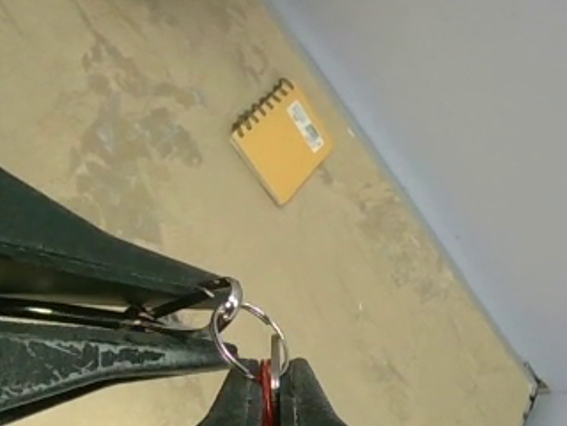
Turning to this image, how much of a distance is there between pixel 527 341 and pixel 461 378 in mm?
144

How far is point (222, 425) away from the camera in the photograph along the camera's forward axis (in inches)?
3.92

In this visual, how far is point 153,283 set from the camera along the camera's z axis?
0.138 m

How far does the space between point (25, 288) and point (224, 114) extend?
51.8 cm

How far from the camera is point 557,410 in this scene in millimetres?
874

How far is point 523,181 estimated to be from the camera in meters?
0.733

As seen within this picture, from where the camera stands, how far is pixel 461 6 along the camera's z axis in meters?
0.654

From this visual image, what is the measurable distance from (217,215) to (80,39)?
17.7 cm

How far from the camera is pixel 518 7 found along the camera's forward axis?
63.0 centimetres

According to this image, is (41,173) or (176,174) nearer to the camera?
(41,173)

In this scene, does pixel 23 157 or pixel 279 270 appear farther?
pixel 279 270

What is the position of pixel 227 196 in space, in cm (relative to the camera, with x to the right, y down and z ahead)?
(-4.9, -1.4, 62.0)

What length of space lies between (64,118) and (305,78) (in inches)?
10.84

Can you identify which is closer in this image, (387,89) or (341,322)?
(341,322)

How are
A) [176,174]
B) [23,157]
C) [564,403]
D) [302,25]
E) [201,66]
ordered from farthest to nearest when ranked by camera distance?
[564,403] > [302,25] > [201,66] > [176,174] > [23,157]

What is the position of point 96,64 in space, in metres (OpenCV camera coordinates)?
(-0.148, -0.116, 0.566)

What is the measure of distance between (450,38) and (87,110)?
1.131ft

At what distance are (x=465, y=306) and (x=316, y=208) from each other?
247 mm

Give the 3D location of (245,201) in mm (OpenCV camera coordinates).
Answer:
(-34, -9, 631)

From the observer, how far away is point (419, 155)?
77.6 centimetres

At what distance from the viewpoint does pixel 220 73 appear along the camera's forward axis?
649 mm

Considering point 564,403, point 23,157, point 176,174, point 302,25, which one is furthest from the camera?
point 564,403

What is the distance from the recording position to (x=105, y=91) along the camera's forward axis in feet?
1.853
